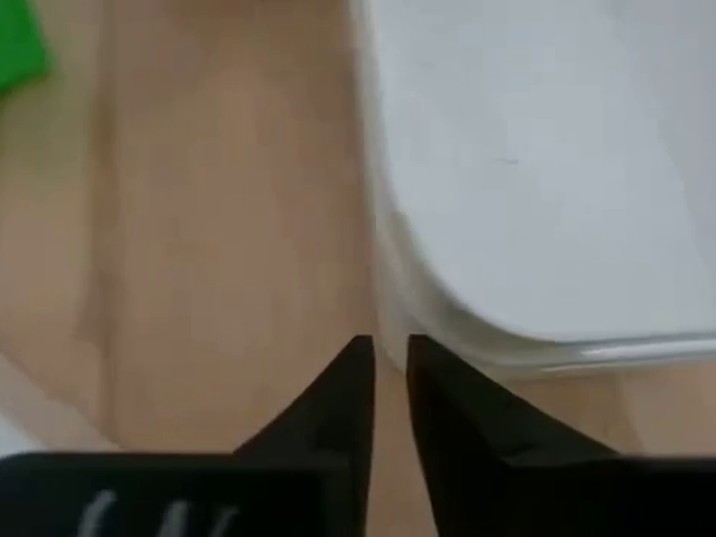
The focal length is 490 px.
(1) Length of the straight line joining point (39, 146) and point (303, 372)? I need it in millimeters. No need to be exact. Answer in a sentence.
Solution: The 3D distance between point (39, 146) and point (303, 372) comes to 150 mm.
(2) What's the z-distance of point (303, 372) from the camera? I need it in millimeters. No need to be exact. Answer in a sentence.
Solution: In this image, the depth of point (303, 372) is roughly 177 mm.
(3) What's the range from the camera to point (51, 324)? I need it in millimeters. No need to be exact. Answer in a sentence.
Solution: Measured from the camera, point (51, 324) is 176 mm away.
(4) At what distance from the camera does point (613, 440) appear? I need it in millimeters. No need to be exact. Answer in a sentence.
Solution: In camera coordinates, point (613, 440) has a depth of 177 mm.
